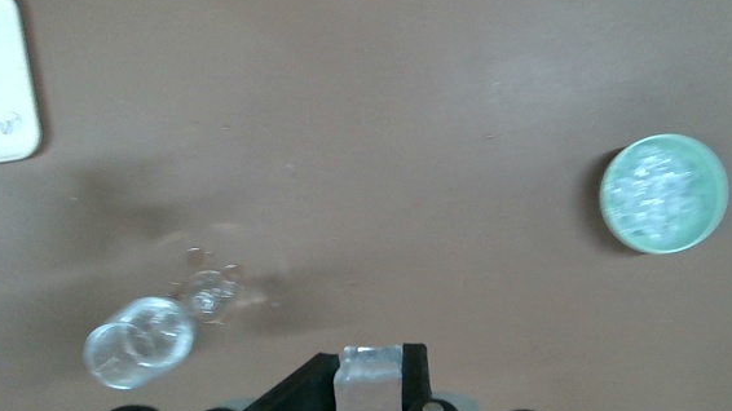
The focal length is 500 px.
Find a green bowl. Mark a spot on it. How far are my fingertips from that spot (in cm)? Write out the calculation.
Where the fingertips would meet: at (365, 371), depth: about 16.4 cm
Green bowl: at (664, 188), depth: about 56.8 cm
Ahead = object depth - fingertip depth = 56.8 - 16.4 = 40.4 cm
Right of the fingertips: about 31.4 cm
Down from the fingertips: about -6.1 cm
Distance = sqrt(ahead^2 + right^2 + down^2) = sqrt(40.4^2 + 31.4^2 + (-6.1)^2) = 51.5 cm
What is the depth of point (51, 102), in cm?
64.5
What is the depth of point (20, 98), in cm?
64.3
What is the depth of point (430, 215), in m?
0.629
